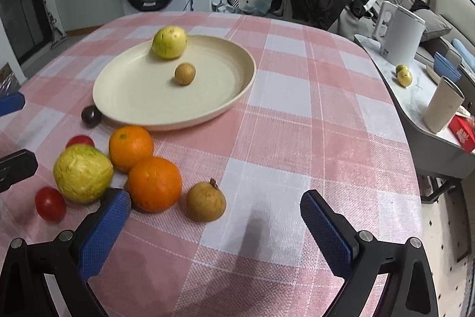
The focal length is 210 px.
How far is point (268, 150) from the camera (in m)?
0.17
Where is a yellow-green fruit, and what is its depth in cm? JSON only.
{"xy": [83, 171], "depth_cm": 11.7}
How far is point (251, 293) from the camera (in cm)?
10.0
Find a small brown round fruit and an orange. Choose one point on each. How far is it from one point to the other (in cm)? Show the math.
Small brown round fruit: at (184, 74), depth ≈ 22.2 cm
Orange: at (154, 181), depth ≈ 12.4 cm
Difference across the image ≈ 9.6 cm
Depth difference = 22.2 − 12.4 = 9.8 cm
Straight-line distance = √(difference across the image² + depth difference²) = √(9.6² + 9.8²) = 13.7 cm
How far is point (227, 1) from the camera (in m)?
1.69
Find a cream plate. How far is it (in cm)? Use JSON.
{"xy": [135, 89], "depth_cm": 23.6}
